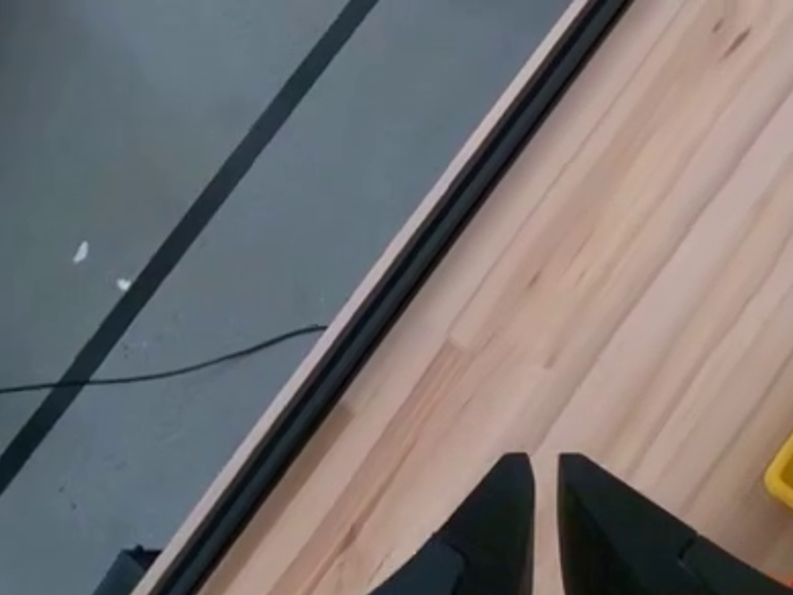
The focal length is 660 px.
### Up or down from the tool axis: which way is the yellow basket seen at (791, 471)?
down

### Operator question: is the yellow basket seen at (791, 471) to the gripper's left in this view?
no

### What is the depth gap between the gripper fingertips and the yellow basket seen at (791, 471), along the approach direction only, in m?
roughly 0.221 meters

